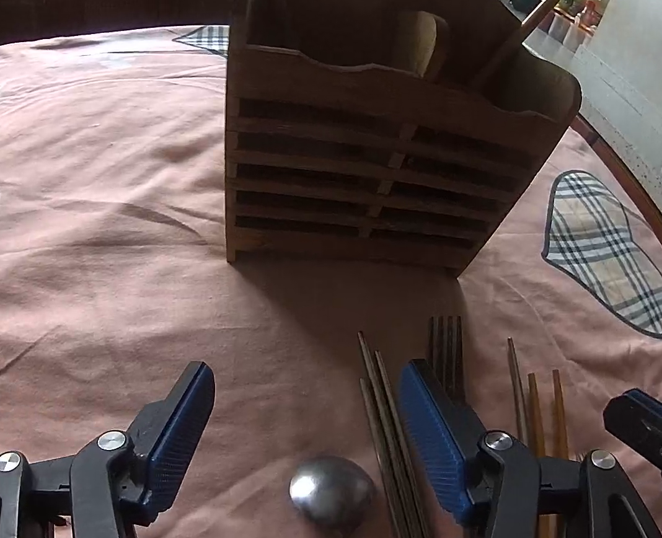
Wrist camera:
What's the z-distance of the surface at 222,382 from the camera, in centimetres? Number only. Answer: 15.7
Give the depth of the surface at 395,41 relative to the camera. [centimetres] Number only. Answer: 15.5
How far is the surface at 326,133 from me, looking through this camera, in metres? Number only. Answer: 0.141
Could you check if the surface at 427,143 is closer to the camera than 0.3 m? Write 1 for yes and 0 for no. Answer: 1
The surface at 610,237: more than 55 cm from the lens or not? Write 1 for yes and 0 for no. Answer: 0
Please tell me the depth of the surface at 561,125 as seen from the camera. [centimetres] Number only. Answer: 13.9
